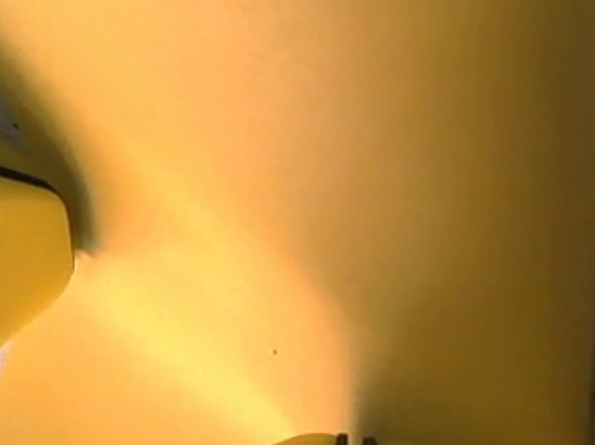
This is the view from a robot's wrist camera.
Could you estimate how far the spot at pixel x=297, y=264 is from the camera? 89 millimetres
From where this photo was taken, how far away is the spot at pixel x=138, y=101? 97 millimetres
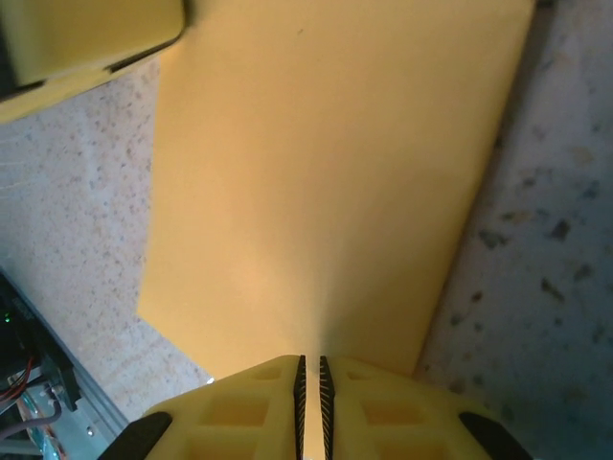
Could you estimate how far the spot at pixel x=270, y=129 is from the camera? 87 millimetres
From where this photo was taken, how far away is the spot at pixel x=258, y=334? 115 millimetres
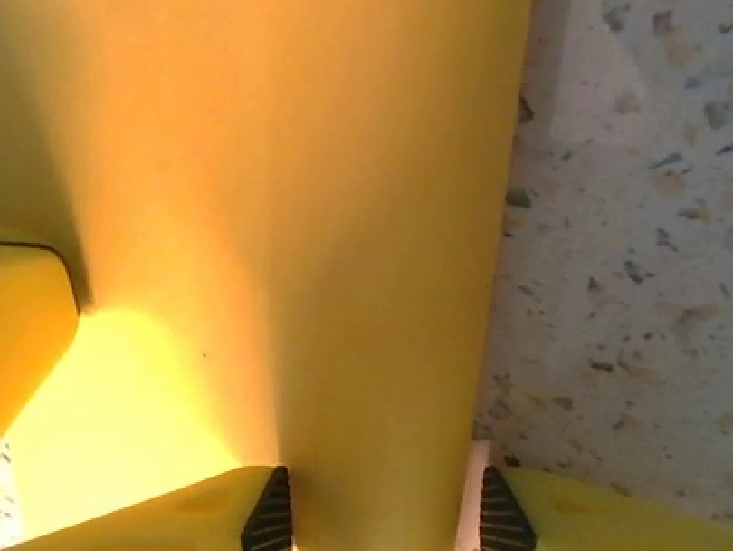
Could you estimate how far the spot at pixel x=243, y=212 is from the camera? 91 millimetres
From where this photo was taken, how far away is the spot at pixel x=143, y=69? 91 millimetres
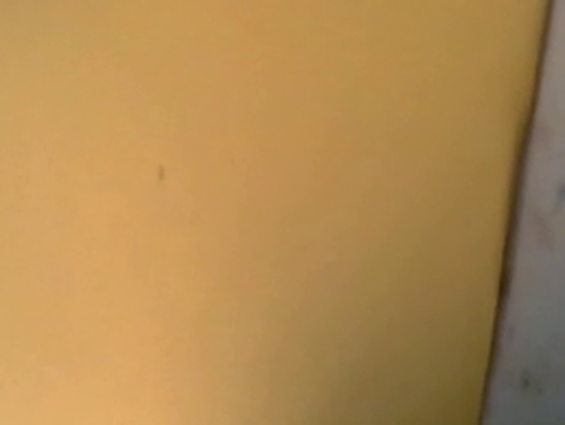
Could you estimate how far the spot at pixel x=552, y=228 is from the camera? 69 millimetres
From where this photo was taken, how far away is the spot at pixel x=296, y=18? 84 millimetres
